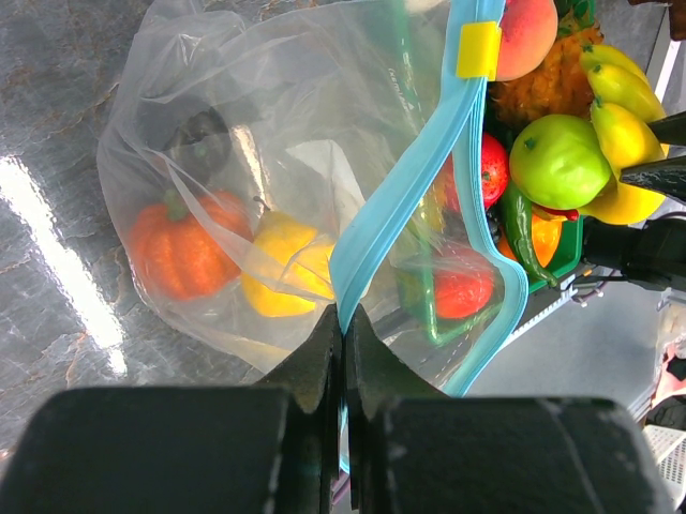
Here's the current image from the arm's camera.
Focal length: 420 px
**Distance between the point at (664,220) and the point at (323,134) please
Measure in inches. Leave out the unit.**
17.7

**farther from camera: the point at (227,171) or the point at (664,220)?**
point at (664,220)

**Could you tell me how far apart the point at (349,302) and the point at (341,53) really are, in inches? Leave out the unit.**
9.9

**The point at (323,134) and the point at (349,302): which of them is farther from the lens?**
point at (323,134)

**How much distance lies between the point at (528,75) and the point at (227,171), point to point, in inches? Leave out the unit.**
10.8

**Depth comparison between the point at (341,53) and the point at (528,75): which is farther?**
point at (528,75)

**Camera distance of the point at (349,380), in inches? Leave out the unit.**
3.4

